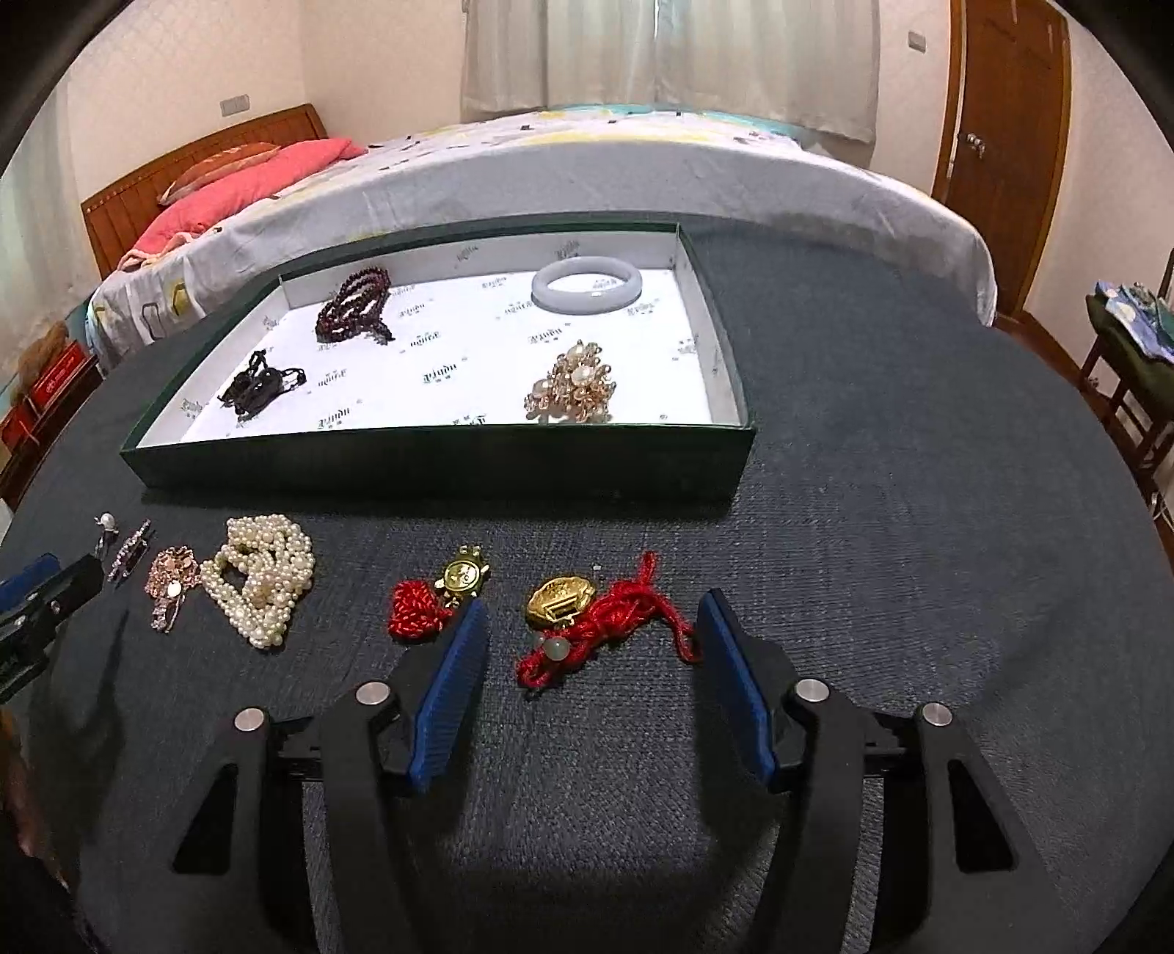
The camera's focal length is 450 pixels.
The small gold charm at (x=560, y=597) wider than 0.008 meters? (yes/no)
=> yes
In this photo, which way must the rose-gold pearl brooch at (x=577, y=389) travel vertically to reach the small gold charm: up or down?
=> down
